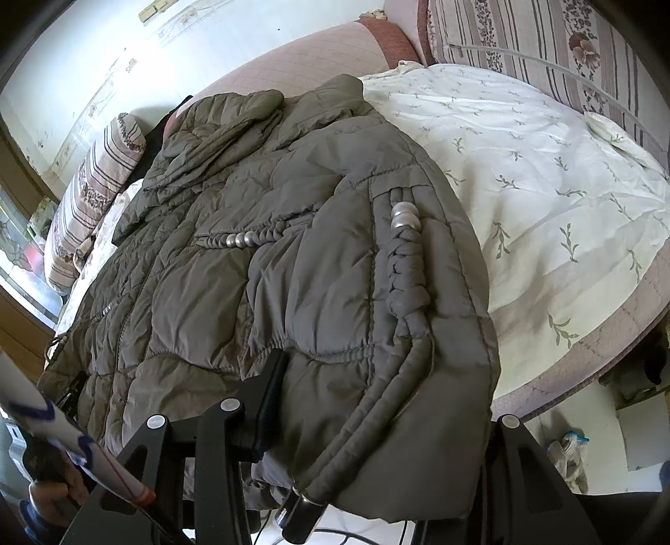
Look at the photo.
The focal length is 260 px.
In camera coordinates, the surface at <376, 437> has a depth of 64 mm.
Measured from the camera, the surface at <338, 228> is 120 mm away.
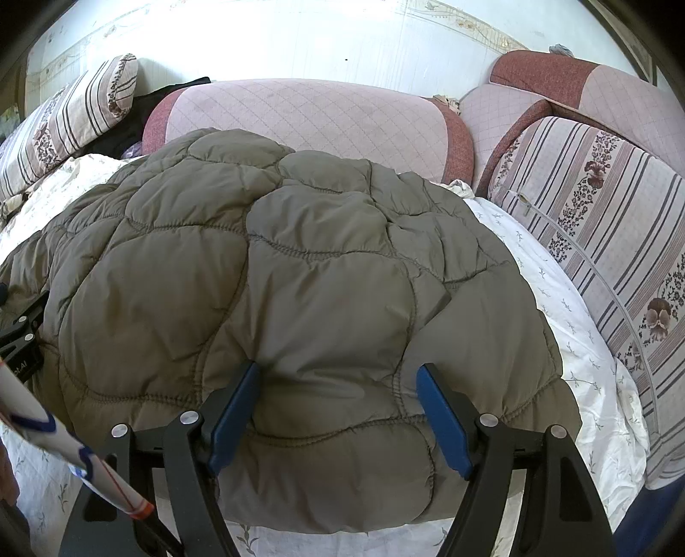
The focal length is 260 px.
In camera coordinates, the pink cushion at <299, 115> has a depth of 432 mm.
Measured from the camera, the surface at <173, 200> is 133 mm away.
